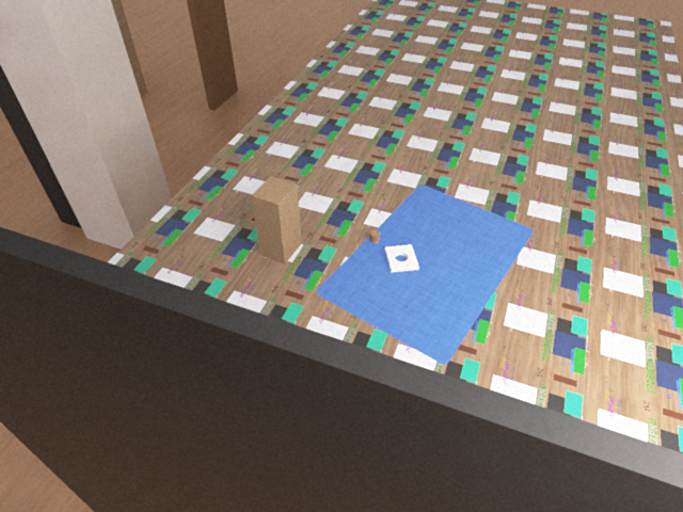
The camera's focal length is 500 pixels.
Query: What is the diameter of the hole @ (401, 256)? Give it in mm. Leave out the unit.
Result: 27
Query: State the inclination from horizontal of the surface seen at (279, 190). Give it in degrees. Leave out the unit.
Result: 0
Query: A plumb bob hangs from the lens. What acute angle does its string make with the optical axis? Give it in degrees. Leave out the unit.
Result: 45
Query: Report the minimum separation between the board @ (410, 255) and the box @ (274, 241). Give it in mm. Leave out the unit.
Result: 169
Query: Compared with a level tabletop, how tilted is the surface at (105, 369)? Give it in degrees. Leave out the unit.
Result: 90
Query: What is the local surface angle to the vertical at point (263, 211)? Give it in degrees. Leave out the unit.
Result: 0
